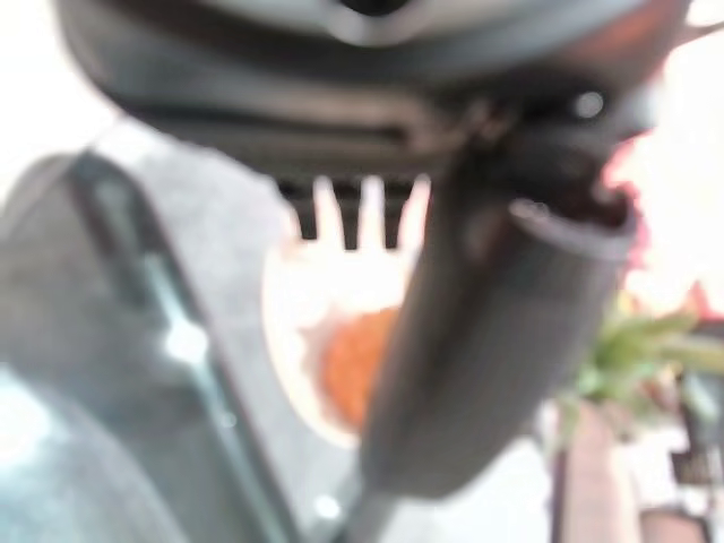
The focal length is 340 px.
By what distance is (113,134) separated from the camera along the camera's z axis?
0.158 m

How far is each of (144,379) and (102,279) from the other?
44 millimetres

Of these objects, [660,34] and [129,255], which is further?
[129,255]

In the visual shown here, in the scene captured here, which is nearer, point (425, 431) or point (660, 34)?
point (660, 34)

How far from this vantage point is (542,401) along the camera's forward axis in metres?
0.069

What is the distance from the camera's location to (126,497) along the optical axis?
0.123 m

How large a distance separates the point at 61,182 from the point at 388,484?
0.171m

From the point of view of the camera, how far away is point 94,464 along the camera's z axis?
0.396 ft

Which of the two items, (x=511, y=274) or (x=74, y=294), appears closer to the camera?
(x=511, y=274)

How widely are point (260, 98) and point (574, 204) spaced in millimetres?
48

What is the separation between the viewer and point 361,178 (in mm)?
69

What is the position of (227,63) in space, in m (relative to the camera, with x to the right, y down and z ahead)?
(-0.018, -0.027, 0.041)

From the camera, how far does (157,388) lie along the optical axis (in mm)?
141

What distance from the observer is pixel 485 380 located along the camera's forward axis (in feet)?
0.209

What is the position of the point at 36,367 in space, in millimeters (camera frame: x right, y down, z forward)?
(-119, 28, 118)

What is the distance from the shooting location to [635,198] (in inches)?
2.22

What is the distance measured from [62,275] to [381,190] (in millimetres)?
126
